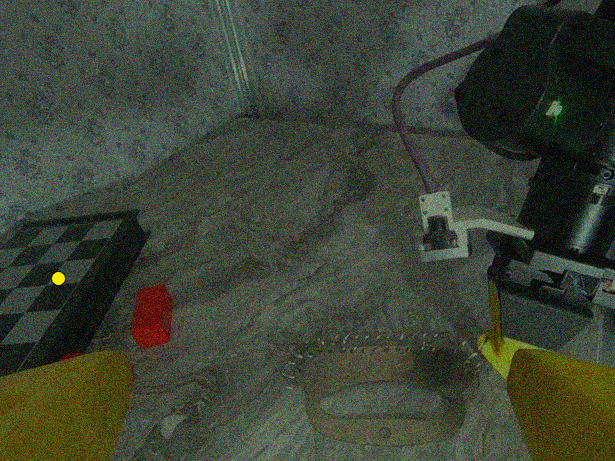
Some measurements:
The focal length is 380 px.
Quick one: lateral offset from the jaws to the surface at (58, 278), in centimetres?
29.8 cm to the left
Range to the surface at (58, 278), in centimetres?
about 43.1 cm
